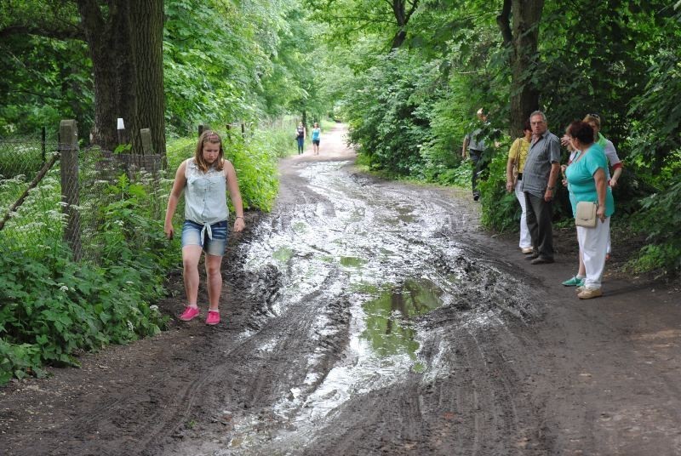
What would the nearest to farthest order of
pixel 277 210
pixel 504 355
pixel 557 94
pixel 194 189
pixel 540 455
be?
pixel 540 455
pixel 504 355
pixel 194 189
pixel 557 94
pixel 277 210

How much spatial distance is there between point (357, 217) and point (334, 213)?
840 millimetres

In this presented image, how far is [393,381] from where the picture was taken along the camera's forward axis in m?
6.06

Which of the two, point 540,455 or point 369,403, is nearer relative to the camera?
point 540,455

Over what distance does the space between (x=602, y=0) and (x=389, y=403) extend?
31.4 ft

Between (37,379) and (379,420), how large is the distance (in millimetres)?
2695

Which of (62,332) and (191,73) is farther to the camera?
(191,73)

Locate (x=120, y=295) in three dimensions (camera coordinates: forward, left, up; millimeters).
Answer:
(7496, 2143, -659)

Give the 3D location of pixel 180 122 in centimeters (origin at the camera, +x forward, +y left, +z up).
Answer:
(2358, 492, 325)

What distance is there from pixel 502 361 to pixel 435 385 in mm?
833

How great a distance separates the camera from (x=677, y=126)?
9.11 m

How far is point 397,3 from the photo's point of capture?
34312 millimetres

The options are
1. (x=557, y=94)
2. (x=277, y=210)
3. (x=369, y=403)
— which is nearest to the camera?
(x=369, y=403)

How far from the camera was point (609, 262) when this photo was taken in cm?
1031

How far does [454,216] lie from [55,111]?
33.4ft

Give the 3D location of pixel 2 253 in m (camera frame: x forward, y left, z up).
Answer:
(6.63, 2.91, -0.22)

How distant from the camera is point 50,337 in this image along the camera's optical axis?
252 inches

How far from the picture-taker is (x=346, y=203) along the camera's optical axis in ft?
62.4

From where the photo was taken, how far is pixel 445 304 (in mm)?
8789

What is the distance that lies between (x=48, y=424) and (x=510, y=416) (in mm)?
3055

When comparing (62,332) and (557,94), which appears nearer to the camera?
(62,332)

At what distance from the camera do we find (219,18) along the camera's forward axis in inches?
934

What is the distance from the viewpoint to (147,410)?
5.41 meters
